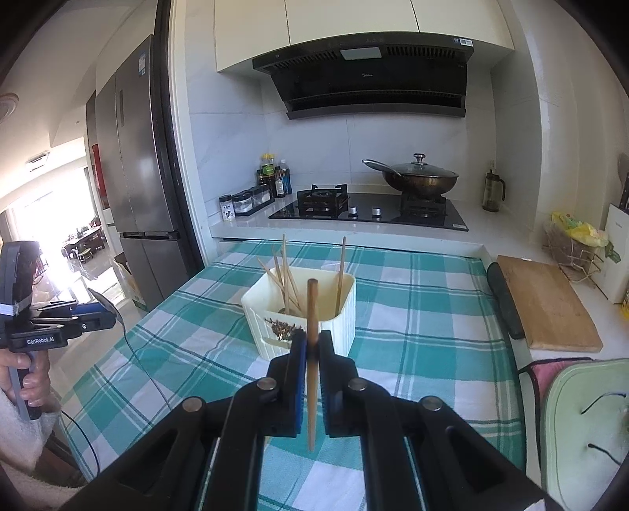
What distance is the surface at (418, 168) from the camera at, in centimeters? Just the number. 76.9
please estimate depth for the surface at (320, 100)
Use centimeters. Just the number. 94.6
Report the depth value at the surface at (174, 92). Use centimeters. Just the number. 62.2
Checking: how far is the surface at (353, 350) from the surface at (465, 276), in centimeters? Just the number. 38.9
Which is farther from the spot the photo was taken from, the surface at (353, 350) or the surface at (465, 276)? surface at (465, 276)
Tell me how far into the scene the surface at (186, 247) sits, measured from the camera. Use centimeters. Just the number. 100.9
